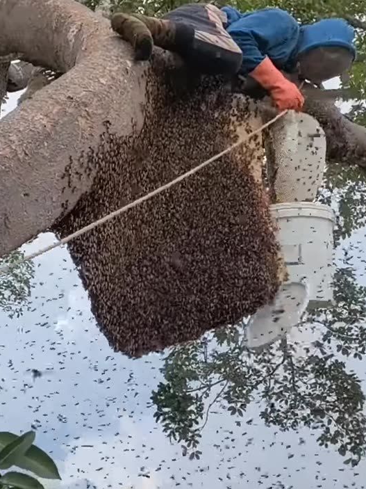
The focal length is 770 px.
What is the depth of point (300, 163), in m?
1.93
